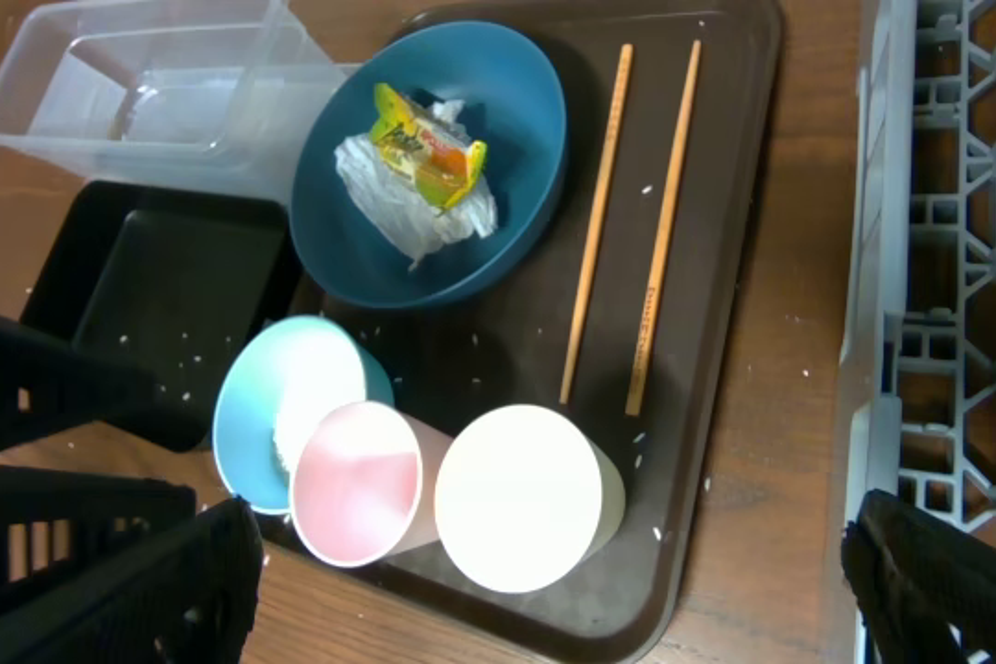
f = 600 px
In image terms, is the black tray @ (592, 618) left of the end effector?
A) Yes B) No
B) No
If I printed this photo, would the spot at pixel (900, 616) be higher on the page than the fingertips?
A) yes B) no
B) no
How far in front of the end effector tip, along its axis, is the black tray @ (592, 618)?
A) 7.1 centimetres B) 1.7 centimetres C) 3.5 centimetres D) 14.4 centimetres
D) 14.4 centimetres
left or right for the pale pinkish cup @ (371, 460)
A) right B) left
B) left
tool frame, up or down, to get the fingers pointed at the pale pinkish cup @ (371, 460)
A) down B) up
A) down
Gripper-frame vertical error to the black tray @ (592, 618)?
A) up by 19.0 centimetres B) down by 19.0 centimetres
B) down by 19.0 centimetres
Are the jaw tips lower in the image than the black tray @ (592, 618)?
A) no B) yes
A) no
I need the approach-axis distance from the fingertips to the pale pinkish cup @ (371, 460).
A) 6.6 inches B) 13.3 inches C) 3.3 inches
A) 6.6 inches
